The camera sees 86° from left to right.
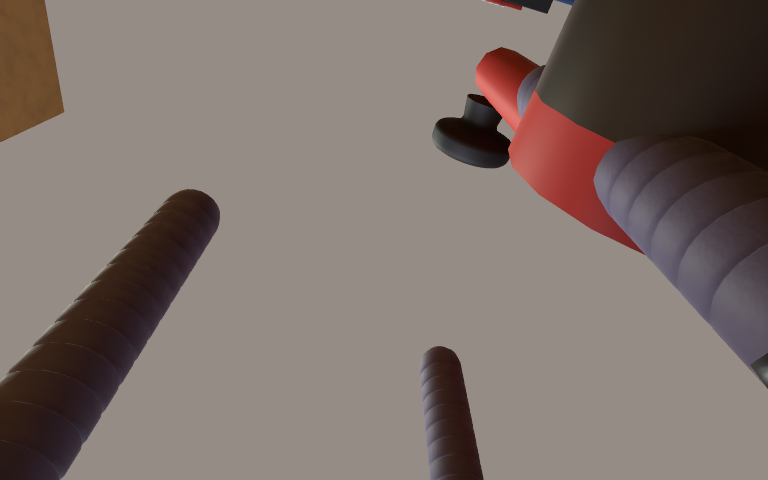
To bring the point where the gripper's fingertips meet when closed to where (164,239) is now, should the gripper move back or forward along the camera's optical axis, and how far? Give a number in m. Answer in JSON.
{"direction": "back", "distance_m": 0.038}

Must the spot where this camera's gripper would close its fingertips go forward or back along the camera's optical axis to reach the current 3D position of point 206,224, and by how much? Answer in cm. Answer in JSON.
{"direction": "back", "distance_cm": 2.2}

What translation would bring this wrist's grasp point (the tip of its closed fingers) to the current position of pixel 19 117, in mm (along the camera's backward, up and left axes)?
(-3310, 1029, 3072)

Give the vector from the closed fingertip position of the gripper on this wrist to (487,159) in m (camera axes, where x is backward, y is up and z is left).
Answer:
(-0.047, 0.035, -0.045)

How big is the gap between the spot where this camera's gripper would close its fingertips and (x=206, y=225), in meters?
0.058

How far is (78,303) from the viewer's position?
3.25 inches

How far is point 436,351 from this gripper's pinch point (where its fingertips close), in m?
0.056

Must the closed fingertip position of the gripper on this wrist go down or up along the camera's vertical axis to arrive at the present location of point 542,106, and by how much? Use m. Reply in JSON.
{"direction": "up", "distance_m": 0.024}

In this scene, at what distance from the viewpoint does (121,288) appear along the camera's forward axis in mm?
87

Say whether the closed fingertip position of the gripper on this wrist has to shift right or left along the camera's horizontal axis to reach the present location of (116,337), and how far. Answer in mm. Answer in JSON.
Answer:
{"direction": "left", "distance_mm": 54}

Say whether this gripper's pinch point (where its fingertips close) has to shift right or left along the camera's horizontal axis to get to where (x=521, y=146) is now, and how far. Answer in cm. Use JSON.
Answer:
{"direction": "right", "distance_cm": 2.6}

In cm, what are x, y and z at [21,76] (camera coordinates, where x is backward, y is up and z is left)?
(-338.2, 135.0, 299.2)

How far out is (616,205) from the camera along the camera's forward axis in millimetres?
63

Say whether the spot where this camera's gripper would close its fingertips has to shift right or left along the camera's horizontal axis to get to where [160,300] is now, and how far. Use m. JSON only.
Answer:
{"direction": "left", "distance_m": 0.053}

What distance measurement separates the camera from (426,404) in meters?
0.149

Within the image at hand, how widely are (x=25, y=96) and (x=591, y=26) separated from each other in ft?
15.511

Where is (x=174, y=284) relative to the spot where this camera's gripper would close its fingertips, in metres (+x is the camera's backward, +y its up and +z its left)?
(0.041, -0.013, 0.053)

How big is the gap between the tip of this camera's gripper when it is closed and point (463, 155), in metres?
0.068

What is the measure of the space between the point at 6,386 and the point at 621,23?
11.3 centimetres

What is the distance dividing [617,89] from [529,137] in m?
0.020
